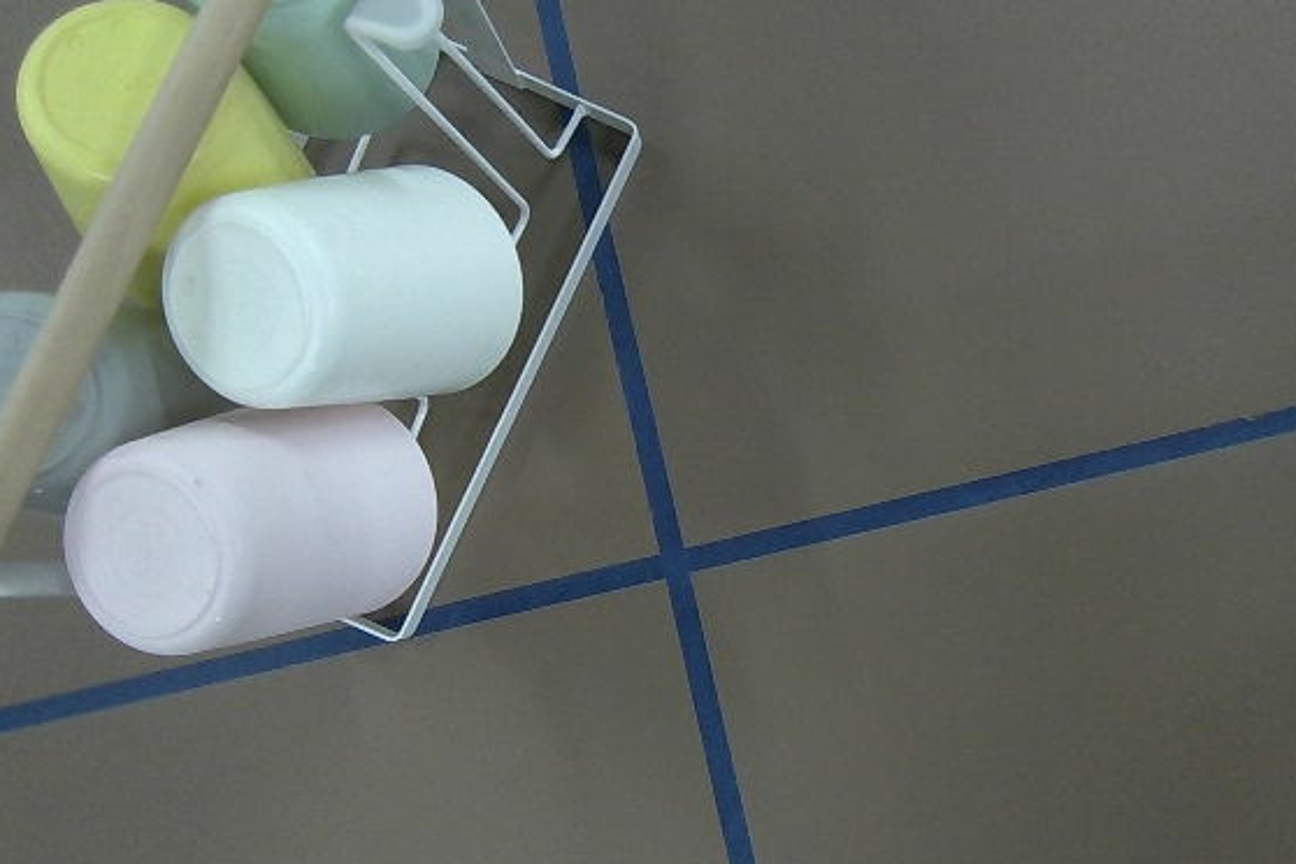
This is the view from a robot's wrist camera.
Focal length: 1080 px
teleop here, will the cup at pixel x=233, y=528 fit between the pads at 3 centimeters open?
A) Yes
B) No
B

